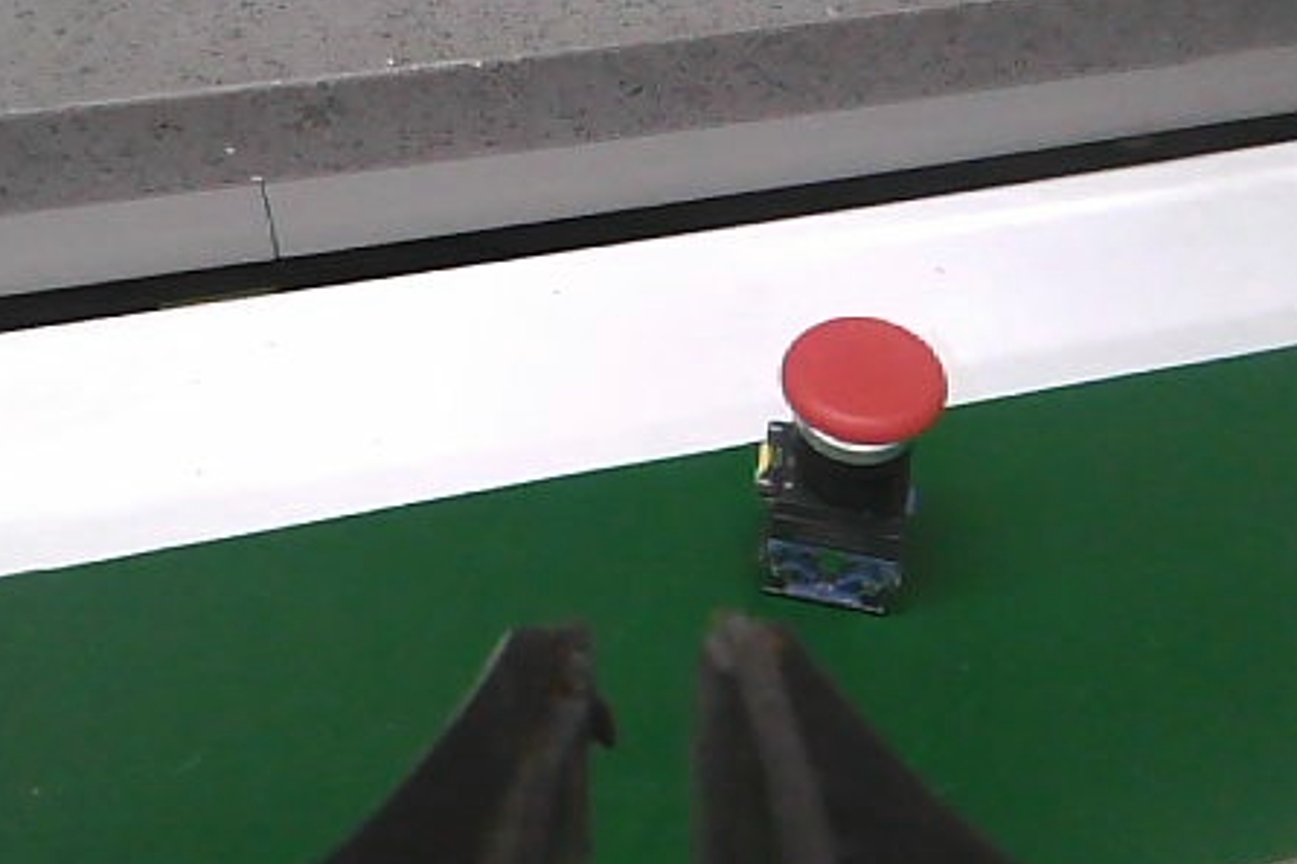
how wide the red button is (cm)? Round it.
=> 4
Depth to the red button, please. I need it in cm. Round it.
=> 33
